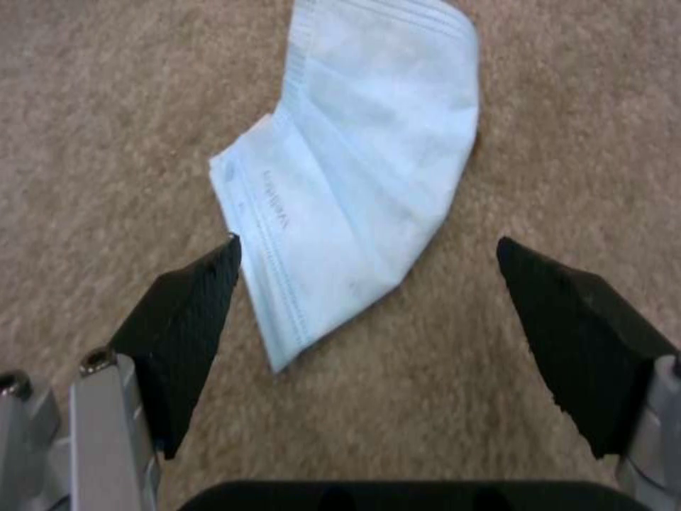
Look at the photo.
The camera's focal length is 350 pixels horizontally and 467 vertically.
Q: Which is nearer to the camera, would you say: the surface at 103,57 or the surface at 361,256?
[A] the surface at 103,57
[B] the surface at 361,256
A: B
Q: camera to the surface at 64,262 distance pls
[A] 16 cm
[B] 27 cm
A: A
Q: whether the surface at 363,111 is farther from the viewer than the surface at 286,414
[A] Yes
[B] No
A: A
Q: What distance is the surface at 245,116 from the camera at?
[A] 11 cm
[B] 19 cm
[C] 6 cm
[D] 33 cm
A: B
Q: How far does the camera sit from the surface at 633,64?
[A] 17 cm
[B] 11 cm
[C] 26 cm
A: A
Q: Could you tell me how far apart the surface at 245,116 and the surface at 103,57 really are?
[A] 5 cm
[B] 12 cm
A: B
